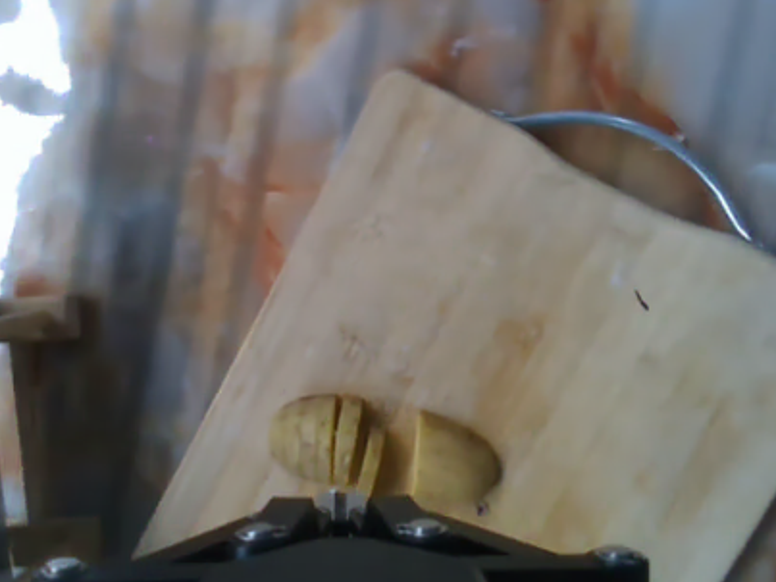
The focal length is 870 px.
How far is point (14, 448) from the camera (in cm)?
43.9
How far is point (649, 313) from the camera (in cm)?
37.3
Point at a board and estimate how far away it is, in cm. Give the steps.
Position in the image: (495, 297)
Edges: (264, 305), (738, 551)
Size in the image = sqrt((738 - 264)^2 + (551 - 305)^2) = 534 px
Physical size: about 23.2 cm
Depth = focal length * physical size / size in the image = 870 * 23.2 / 534 = 37.8 cm
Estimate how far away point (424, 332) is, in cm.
38.9
